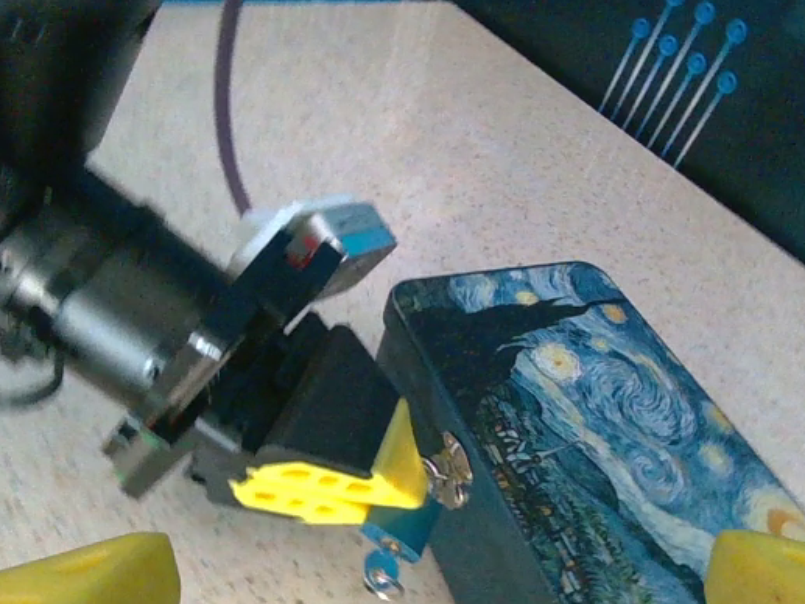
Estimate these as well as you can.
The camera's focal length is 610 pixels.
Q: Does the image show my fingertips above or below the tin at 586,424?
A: below
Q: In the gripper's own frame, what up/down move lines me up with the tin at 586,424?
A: 2.9 inches down
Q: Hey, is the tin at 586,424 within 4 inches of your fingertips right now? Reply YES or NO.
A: NO
